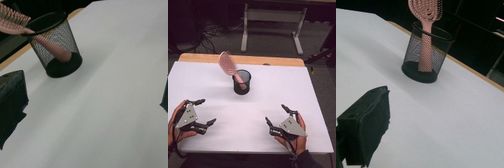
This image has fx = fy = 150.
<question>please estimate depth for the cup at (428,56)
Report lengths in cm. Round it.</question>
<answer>29</answer>
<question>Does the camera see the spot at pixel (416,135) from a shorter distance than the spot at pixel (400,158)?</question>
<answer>No.</answer>
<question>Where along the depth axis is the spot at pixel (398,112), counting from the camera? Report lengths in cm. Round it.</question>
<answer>22</answer>
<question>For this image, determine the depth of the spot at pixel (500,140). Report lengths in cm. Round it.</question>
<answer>24</answer>
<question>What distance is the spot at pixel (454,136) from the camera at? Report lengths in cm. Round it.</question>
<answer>21</answer>
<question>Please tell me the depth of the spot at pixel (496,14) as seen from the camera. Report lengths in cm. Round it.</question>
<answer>136</answer>
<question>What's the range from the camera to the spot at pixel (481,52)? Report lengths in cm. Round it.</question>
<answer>164</answer>
